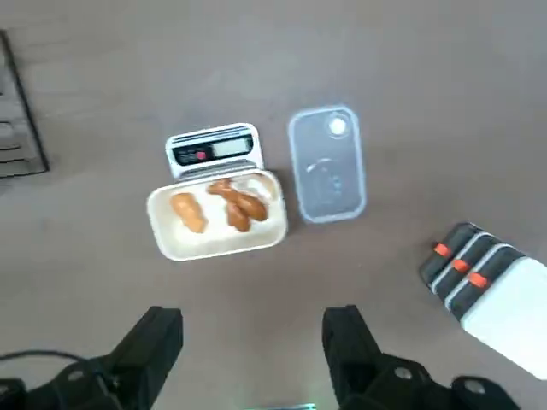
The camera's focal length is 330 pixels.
The estimated depth of the scale at pixel (x=211, y=148) from the camera is 54 cm.
Pixel (x=72, y=188) and pixel (x=363, y=215) are 52 cm apart.
Of the two, pixel (x=189, y=301) and the cream bowl at pixel (x=218, y=214), the farther is pixel (x=189, y=301).
Measured from the camera, pixel (x=72, y=188) is 58 cm away.
Pixel (x=455, y=43) appears at a camera distance of 50 cm.
The segment joining pixel (x=514, y=57) and the cream bowl at pixel (x=218, y=214) has a length of 52 cm.
